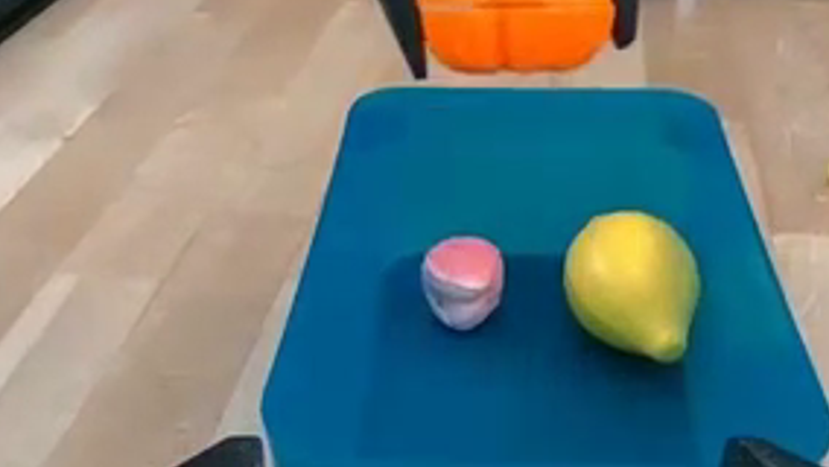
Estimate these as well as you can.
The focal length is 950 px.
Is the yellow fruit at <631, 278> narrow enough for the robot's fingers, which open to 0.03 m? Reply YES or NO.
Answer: NO
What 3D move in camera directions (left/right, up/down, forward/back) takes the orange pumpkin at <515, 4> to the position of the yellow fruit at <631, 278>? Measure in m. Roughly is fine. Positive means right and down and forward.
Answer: 0.04, 0.06, 0.07
